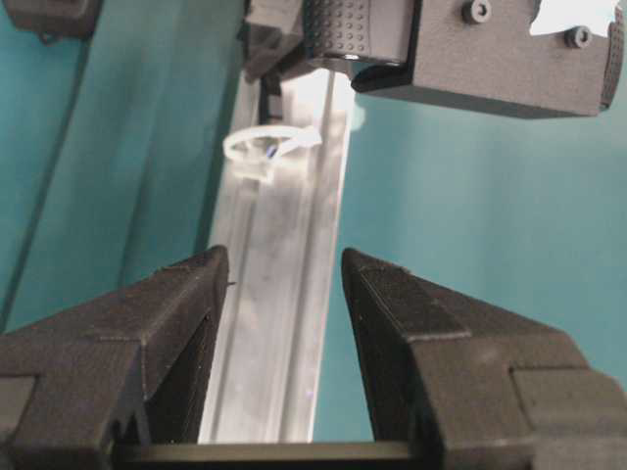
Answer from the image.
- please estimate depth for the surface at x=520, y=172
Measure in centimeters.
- 35.3 cm.
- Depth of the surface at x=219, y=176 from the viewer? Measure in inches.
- 12.8 in.
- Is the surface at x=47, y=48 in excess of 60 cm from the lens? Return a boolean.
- False
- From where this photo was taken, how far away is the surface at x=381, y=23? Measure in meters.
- 0.161 m.
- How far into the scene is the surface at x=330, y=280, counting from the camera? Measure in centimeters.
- 30.2 cm.
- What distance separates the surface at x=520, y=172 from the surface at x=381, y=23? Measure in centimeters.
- 21.9 cm.
